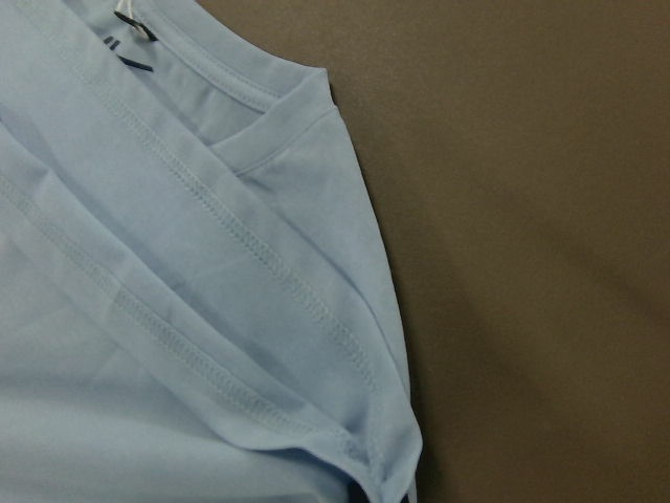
Guess how far the point at (17, 108) is from the lens. Tell me briefly.
9.3 inches, roughly.
Kindly provide the distance between the point at (88, 200) and the point at (426, 409). Tell me briefly.
Around 6.7 inches.
In this picture, how far from the camera is the point at (74, 437)? Answer in a sentence.
Its depth is about 7.8 inches.
I'm trying to figure out if the point at (426, 409) or the point at (72, 214) is closer to the camera. Which? Answer in a sentence.
The closer one is the point at (426, 409).
From where this photo was taken, how far away is the point at (88, 200)? Answer in a sentence.
The camera is 8.6 inches from the point at (88, 200).
